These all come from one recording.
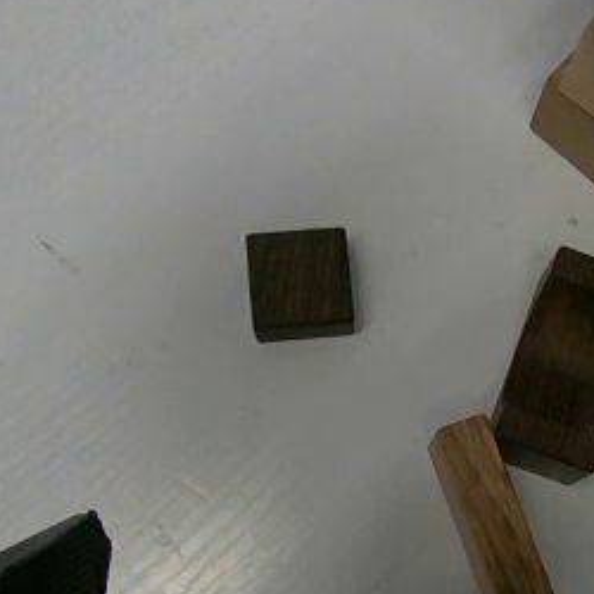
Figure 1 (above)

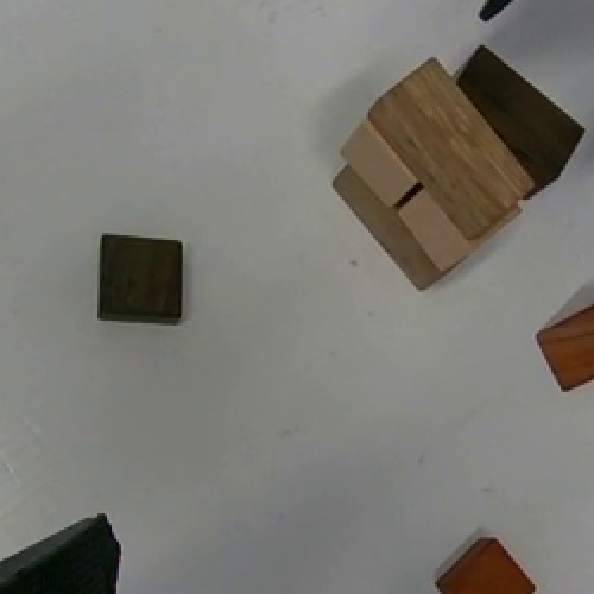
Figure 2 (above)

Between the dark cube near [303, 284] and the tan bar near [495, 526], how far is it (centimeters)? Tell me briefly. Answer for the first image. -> Straight line: 9.1 cm.
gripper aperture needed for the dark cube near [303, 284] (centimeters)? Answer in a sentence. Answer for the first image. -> I'd put it at 2.9 cm.
